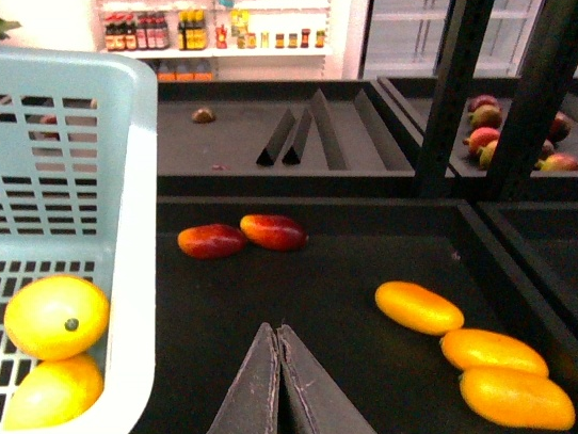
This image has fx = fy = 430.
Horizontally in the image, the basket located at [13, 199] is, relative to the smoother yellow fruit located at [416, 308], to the left.
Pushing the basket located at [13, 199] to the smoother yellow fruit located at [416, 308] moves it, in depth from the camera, farther
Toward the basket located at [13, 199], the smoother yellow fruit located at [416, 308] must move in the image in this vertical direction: up.
